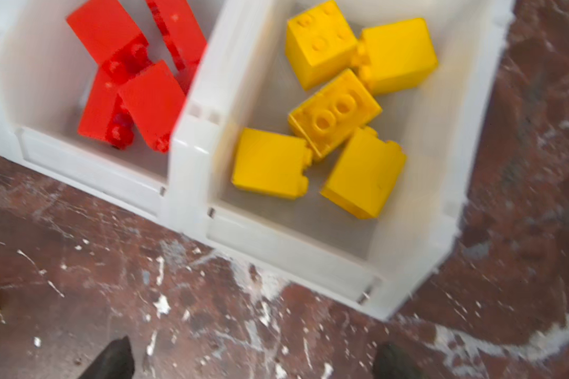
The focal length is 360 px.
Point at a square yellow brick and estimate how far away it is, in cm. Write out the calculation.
Position in the image: (371, 161)
Endpoints: (339, 159), (392, 188)
Size in pixels = √((392 - 339)² + (188 - 159)²) = 60 px
Real size ≈ 3.3 cm
Distance = focal length × real size / size in pixels = 360 × 3.3 / 60 = 19.8 cm
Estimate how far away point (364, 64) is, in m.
0.22
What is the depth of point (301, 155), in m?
0.21
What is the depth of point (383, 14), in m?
0.23
